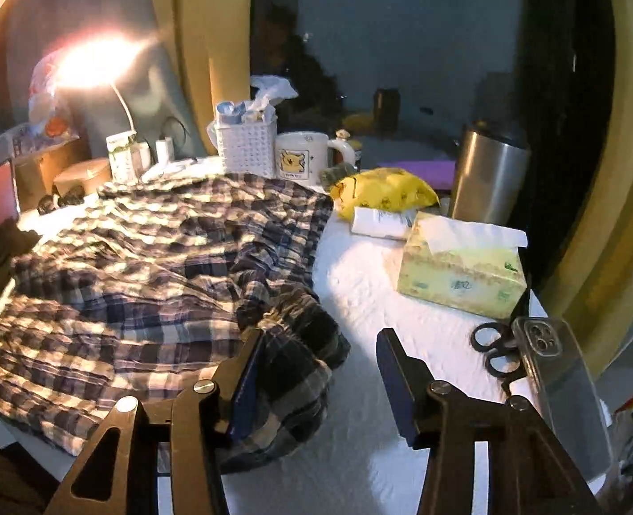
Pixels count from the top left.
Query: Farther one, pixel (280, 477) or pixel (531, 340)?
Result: pixel (531, 340)
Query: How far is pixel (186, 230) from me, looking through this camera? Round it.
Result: 33 cm
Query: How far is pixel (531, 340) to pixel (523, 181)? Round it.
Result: 17 cm
